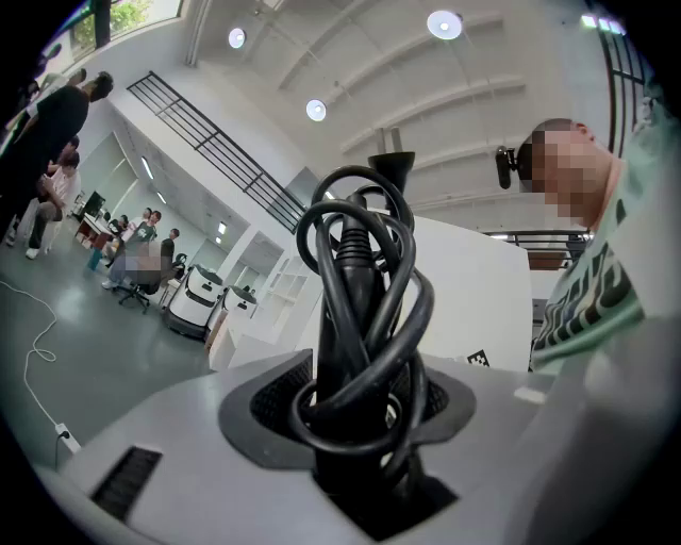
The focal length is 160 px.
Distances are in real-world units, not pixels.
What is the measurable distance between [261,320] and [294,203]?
3216 millimetres

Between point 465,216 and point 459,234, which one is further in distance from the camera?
point 465,216

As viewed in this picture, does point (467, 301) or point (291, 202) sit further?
point (291, 202)

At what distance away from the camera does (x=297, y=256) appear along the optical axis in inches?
92.33

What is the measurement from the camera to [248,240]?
309.7 centimetres

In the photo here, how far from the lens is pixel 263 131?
123.31 inches

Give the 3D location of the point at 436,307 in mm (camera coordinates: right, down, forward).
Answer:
(650, 244, 1001)

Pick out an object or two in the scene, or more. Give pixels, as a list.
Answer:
- handle (356, 318)

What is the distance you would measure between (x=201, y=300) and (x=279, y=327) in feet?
4.31

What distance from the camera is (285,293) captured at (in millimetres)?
2248

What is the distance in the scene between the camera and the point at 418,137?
3.39 meters

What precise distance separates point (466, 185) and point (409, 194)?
189.0 cm

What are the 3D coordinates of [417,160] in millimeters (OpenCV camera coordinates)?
(2221, -3298, 3932)

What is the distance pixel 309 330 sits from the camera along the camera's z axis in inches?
66.02

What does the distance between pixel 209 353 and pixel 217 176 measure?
3349 millimetres

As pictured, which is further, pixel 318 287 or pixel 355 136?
pixel 355 136

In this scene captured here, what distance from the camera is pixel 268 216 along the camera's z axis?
3.41 metres

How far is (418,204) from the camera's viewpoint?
511.4cm
